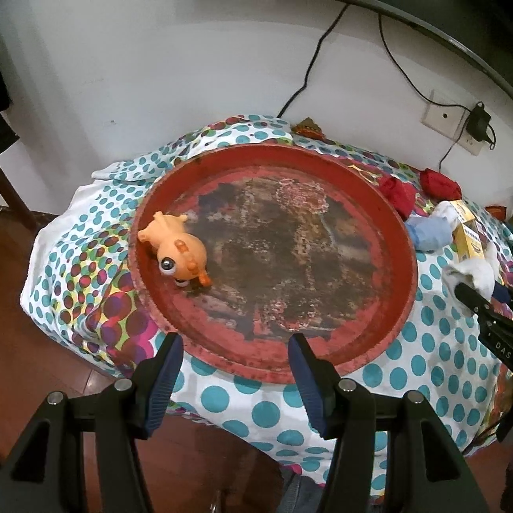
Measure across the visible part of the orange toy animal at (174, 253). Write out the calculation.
Actual span ≈ 4.3 cm
Opposite edges: (158, 265), (198, 238)
Apparent span = sqrt((198 - 158)^2 + (265 - 238)^2) = 48 px
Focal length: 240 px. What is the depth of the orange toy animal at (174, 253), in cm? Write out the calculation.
Depth = focal length * actual span / apparent span = 240 * 4.3 / 48 = 21.5 cm
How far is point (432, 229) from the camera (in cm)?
25.1
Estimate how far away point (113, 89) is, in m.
0.418
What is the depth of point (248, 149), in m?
0.325
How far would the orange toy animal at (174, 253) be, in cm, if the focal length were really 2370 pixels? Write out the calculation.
Depth = focal length * actual span / apparent span = 2370 * 4.3 / 48 = 212.3 cm
